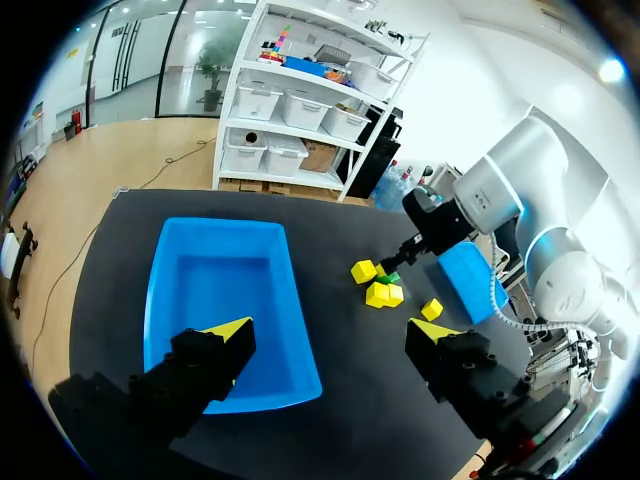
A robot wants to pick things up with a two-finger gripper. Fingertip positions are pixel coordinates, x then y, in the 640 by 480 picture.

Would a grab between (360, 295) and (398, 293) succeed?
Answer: Yes

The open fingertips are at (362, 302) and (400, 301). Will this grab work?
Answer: Yes

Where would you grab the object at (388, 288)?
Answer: [[363, 299], [400, 305]]

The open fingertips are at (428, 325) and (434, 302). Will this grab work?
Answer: Yes

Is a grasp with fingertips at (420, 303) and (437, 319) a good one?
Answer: Yes

